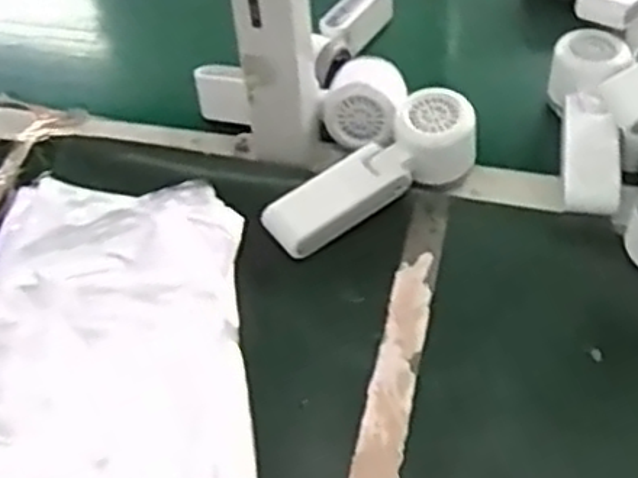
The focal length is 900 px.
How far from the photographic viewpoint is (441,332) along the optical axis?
58.2 cm

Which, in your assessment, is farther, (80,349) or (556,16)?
(556,16)

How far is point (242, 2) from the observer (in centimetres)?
57.9

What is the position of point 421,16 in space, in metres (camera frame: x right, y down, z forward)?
(0.099, -0.215, 0.873)

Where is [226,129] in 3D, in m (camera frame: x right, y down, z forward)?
(-0.072, -0.086, 0.721)

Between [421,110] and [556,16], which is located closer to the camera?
[421,110]

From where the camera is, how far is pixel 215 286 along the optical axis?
55.5 cm

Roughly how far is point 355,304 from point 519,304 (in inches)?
4.32

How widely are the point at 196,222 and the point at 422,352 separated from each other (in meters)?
0.167

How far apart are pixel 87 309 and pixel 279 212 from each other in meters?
0.149

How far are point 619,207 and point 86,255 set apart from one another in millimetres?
364

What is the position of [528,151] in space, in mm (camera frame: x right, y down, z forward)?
(174, -73, 738)

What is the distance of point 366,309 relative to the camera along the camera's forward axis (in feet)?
1.940

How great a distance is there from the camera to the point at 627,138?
649mm

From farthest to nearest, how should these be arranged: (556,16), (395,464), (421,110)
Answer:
(556,16)
(421,110)
(395,464)

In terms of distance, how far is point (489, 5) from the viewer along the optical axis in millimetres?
846

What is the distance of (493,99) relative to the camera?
0.786m

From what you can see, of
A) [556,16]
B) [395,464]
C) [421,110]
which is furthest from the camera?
[556,16]

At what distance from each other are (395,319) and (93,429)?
20.2 cm

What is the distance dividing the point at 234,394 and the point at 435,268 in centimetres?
17.2

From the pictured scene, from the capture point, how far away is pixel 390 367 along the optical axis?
56.2cm

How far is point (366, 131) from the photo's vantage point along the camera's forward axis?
67.7cm

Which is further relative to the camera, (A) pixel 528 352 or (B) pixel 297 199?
(B) pixel 297 199
